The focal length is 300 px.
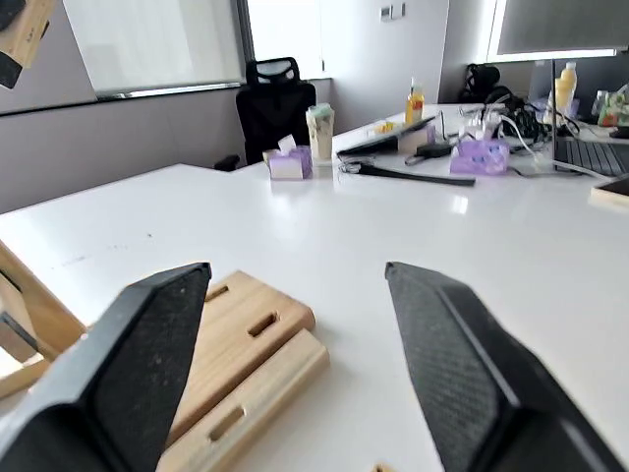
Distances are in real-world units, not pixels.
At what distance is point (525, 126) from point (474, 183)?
1.267 ft

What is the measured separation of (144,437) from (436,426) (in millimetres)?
69

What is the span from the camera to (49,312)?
0.24 m

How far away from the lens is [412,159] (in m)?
0.81

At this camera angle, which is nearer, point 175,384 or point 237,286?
point 175,384

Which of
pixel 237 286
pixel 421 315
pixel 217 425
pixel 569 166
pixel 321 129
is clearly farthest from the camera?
pixel 321 129

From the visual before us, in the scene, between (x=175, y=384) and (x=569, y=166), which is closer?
(x=175, y=384)

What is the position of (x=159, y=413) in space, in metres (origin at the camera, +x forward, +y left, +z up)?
(0.073, 0.036, -0.039)

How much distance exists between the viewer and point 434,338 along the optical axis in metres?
0.07

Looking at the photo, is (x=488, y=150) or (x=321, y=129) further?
(x=321, y=129)

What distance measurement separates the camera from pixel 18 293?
223mm

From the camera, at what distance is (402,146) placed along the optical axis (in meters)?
0.91

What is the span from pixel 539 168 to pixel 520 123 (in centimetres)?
25.6

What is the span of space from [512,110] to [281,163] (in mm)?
667

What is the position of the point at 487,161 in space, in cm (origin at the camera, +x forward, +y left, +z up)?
(67.6, -40.4, 20.7)

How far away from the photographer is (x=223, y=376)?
0.24 m

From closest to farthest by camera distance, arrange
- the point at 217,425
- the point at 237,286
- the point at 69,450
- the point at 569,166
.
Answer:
the point at 69,450 < the point at 217,425 < the point at 237,286 < the point at 569,166

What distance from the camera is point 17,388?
0.27 meters

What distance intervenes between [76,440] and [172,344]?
2.7 cm

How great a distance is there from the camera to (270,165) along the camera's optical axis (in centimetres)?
77.6

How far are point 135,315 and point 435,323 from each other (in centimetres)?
6.9

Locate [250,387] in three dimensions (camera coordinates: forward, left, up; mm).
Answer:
(232, 46, -104)

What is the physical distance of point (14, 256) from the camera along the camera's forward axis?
0.22m
